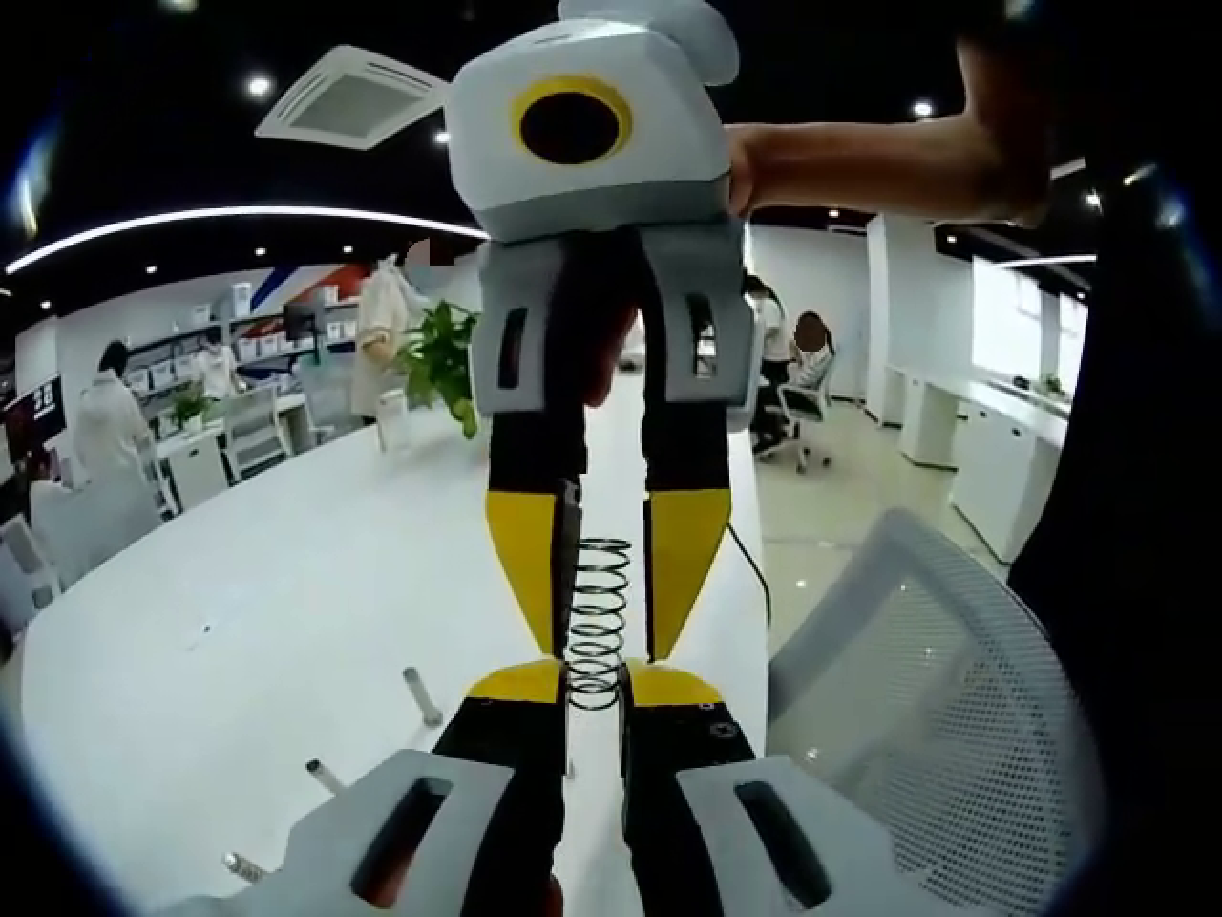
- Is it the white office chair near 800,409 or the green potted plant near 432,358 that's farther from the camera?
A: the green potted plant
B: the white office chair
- B
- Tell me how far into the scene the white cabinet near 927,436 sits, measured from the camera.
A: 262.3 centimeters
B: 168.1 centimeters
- A
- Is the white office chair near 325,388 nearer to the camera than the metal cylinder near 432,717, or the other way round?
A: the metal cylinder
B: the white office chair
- A
